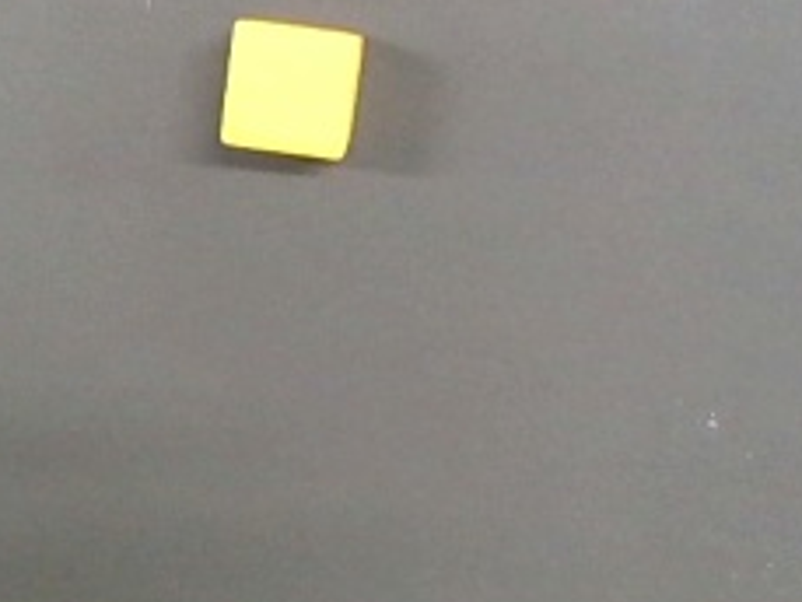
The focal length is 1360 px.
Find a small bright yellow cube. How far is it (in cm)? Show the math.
Location: (295, 75)
Endpoints: (229, 81), (353, 99)
Size in the image = √((353 − 229)² + (99 − 81)²) = 125 px
Physical size ≈ 5.0 cm
Distance from the camera = focal length × physical size / size in the image = 1360 × 5.0 / 125 = 54.4 cm
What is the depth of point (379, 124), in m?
0.586
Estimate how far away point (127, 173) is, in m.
0.593
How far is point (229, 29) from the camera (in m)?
0.584
